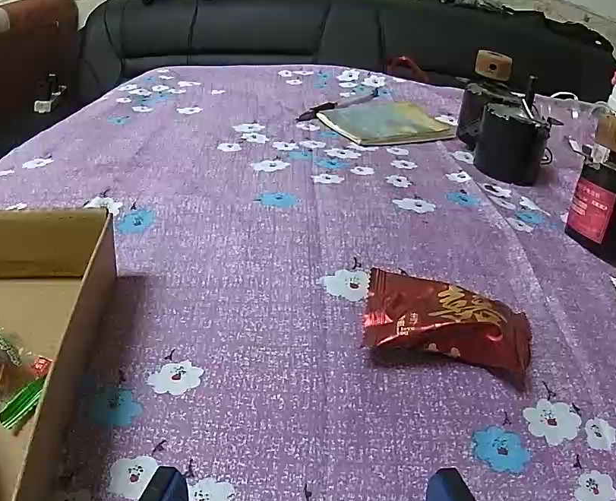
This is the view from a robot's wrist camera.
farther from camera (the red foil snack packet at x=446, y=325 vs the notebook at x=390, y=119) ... notebook
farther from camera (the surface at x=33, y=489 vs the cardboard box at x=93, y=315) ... cardboard box at x=93, y=315
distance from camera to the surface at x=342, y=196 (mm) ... 299
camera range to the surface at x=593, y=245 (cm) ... 26.5
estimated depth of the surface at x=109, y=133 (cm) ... 39.4
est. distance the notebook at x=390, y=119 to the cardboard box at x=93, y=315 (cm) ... 33.8
